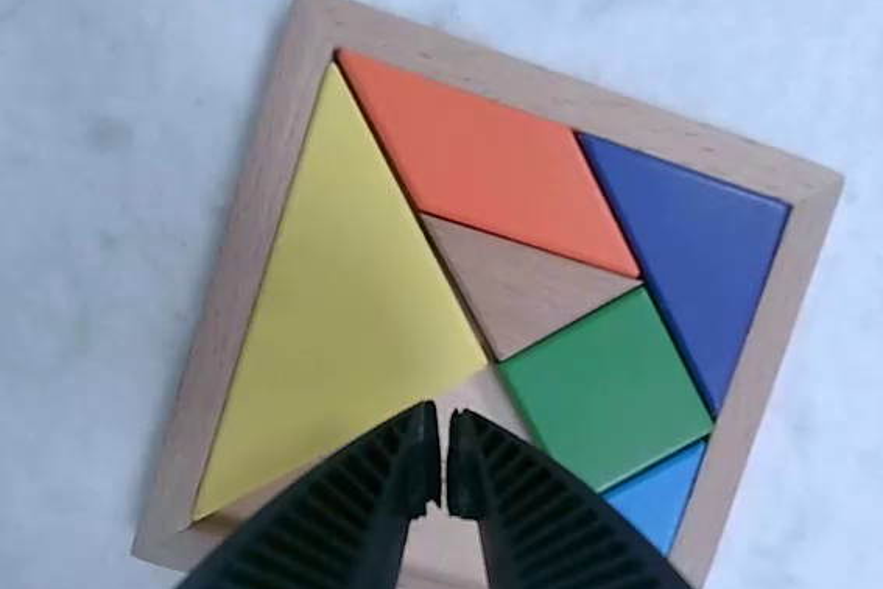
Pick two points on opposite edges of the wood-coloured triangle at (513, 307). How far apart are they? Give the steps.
Real span ≈ 2.4 cm
Opposite edges: (499, 356), (532, 248)
Apparent span = √((532 − 499)² + (356 − 248)²) = 113 px
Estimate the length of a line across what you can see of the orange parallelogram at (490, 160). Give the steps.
Real span ≈ 2.7 cm
Opposite edges: (467, 226), (509, 107)
Apparent span = √((509 − 467)² + (226 − 107)²) = 126 px
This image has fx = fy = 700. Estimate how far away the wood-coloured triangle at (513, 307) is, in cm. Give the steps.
Depth = focal length × real span / apparent span = 700 × 2.4 / 113 = 14.9 cm
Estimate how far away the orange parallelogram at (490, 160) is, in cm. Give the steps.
Depth = focal length × real span / apparent span = 700 × 2.7 / 126 = 15.0 cm
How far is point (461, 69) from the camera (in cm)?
15.1
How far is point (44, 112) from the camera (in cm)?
15.5
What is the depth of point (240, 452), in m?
0.153
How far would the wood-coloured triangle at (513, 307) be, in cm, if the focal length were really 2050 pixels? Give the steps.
Depth = focal length × real span / apparent span = 2050 × 2.4 / 113 = 43.5 cm
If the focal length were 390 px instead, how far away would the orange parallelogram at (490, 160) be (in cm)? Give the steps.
Depth = focal length × real span / apparent span = 390 × 2.7 / 126 = 8.4 cm
